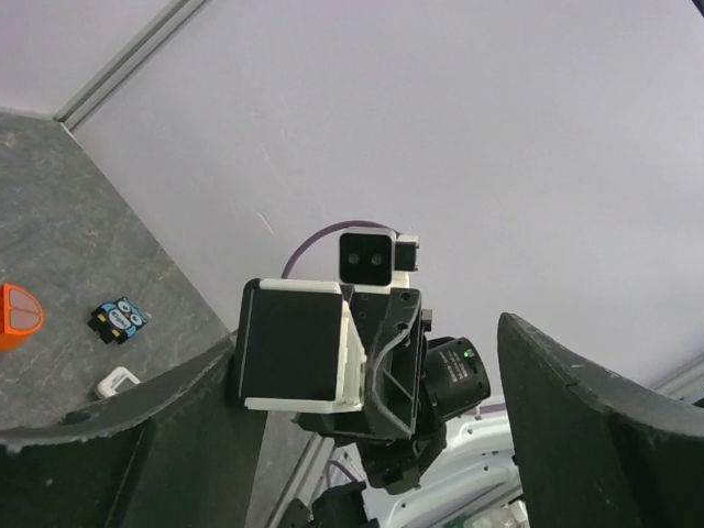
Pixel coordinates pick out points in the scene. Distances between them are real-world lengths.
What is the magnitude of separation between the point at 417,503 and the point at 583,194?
54.9cm

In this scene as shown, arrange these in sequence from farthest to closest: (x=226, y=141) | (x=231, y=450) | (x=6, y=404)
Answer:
(x=226, y=141) > (x=6, y=404) > (x=231, y=450)

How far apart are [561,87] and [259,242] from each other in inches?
22.85

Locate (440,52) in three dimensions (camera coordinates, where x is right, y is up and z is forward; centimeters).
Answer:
(14.7, 34.8, 77.1)

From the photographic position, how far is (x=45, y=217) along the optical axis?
0.683 meters

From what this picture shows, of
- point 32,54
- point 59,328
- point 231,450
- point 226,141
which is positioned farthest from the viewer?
point 226,141

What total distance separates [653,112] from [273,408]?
2.776 feet

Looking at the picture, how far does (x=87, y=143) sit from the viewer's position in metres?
0.899

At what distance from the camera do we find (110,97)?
88.4 centimetres

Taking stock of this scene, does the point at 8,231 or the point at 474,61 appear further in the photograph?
the point at 474,61

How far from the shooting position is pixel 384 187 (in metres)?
0.823

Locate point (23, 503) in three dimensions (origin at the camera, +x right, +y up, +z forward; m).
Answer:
(-0.035, -0.026, 0.054)

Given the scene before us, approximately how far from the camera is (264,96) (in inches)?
32.90

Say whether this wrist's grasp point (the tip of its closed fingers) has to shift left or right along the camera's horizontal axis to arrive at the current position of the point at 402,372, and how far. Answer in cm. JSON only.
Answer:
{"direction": "right", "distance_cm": 2.2}

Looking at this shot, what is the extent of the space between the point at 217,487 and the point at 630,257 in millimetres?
837

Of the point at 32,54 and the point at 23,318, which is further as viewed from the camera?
the point at 32,54

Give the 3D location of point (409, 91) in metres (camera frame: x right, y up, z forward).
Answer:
(0.098, 0.288, 0.790)

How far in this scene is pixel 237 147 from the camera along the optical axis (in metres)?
0.859

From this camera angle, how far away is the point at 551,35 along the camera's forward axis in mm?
736

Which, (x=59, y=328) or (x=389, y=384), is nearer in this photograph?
(x=389, y=384)

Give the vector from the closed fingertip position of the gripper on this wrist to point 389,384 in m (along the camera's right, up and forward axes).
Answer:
(0.012, -0.052, 0.129)

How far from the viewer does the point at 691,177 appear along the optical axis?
729 millimetres

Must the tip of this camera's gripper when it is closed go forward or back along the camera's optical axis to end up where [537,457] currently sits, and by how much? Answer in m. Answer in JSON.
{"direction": "back", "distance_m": 0.043}

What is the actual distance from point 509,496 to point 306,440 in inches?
15.43

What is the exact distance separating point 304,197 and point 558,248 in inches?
17.72

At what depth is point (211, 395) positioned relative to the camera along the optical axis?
3.83 inches

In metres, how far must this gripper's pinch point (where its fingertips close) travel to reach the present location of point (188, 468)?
0.076
